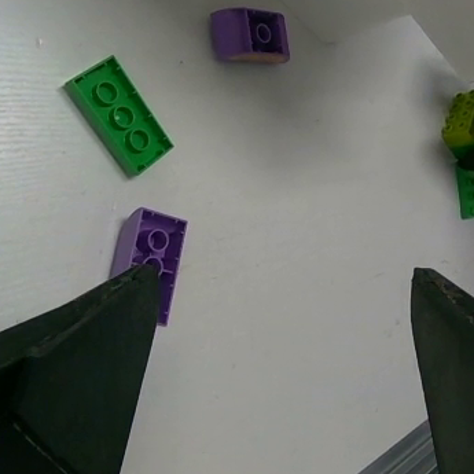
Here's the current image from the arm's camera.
> Report fingertip-to-green brick at pixel (102, 89) range.
The gap between the jaw tips and the green brick at pixel (102, 89) is about 21.2 centimeters.
> State whether the purple brick at pixel (246, 35) appears left or right of the gripper.
To center on the purple brick at pixel (246, 35), the arm must translate left.
> How far away along the pointing direction is the purple brick at pixel (246, 35) from the gripper fingertips?
Projected onto the approach axis, the distance from the fingertips to the purple brick at pixel (246, 35) comes to 24.5 centimeters.
